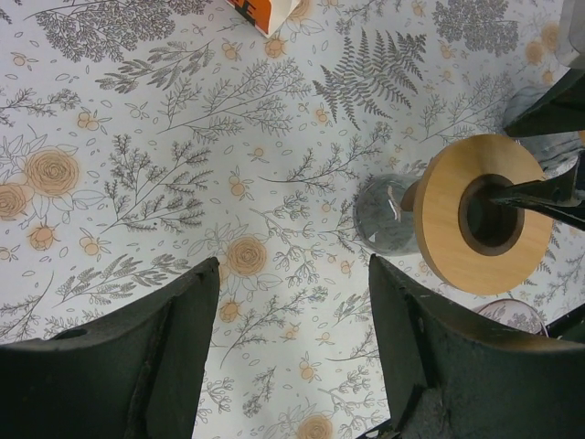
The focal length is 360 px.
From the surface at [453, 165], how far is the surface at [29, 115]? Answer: About 34.0 centimetres apart.
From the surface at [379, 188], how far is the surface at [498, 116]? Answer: About 19.6 centimetres apart.
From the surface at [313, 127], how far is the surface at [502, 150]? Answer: About 17.8 centimetres apart.
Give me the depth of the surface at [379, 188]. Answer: Roughly 39.6 centimetres from the viewpoint.
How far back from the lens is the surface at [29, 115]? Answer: I'd say 29.4 centimetres.
